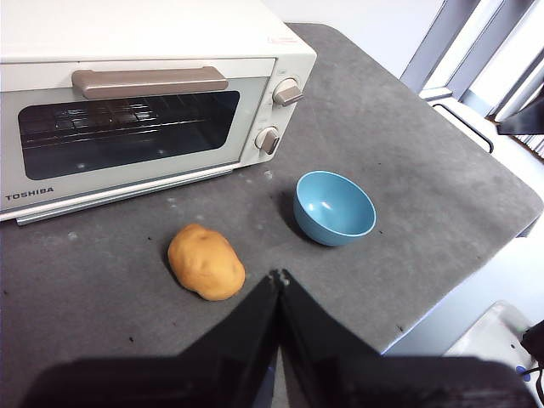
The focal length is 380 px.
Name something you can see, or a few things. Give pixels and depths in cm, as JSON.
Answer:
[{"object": "bowl", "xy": [333, 208], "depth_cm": 58.1}, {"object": "potato", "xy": [206, 263], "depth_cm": 39.6}]

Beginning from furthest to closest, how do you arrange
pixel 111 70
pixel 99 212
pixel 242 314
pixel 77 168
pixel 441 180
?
pixel 441 180 → pixel 99 212 → pixel 77 168 → pixel 111 70 → pixel 242 314

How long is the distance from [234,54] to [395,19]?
4.156 ft

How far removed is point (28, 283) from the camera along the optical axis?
0.37m

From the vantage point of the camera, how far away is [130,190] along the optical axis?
1.500 ft

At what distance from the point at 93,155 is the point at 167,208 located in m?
0.12

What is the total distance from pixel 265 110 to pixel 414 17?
130.6 centimetres

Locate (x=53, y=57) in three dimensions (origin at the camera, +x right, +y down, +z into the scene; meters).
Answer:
(-0.171, -0.112, 0.295)

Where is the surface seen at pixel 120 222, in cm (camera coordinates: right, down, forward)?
(-18.6, 2.1, 45.6)

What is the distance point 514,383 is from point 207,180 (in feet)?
1.71

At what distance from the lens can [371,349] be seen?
0.08 m

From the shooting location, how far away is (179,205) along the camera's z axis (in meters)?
0.51

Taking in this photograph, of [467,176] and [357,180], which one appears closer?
[357,180]

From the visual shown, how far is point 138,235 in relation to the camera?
0.45 m

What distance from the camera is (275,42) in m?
0.44

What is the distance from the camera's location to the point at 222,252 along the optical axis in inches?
16.16

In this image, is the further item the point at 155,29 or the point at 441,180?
the point at 441,180

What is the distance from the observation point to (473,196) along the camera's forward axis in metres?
0.78
